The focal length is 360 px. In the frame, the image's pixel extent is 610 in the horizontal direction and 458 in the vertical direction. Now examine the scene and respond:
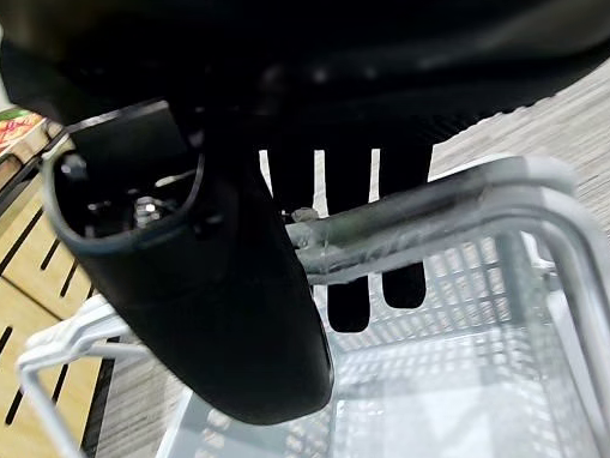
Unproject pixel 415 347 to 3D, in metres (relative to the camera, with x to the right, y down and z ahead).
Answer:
(0.109, 0.117, 0.345)

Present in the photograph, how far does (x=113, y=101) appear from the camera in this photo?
58 millimetres

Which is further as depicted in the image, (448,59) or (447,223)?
(447,223)

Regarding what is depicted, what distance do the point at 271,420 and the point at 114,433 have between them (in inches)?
50.62

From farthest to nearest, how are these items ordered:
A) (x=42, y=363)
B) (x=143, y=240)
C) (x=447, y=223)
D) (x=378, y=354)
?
1. (x=378, y=354)
2. (x=42, y=363)
3. (x=447, y=223)
4. (x=143, y=240)

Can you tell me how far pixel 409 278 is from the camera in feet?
0.41

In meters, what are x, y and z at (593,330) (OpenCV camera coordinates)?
(0.063, 0.022, 0.075)

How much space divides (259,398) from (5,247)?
130.6 cm

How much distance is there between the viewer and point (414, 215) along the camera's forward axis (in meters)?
0.08

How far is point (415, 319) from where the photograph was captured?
0.34m

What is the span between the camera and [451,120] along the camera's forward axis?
62 millimetres

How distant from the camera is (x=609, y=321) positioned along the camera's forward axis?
0.07 metres

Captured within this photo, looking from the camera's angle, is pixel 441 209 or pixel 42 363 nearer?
pixel 441 209

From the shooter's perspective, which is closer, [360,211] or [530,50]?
[530,50]

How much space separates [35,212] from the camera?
4.202 feet

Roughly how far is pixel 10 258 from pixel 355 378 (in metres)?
1.14

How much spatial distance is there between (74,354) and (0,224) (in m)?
1.24

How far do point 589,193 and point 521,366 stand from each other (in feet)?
2.87

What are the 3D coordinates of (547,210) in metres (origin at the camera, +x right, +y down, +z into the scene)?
(0.051, -0.004, 0.074)

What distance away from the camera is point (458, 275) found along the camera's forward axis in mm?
302

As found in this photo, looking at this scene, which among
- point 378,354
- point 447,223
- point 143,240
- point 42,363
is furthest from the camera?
point 378,354

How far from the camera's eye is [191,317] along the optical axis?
0.170 ft

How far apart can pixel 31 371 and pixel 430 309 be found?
0.964 feet
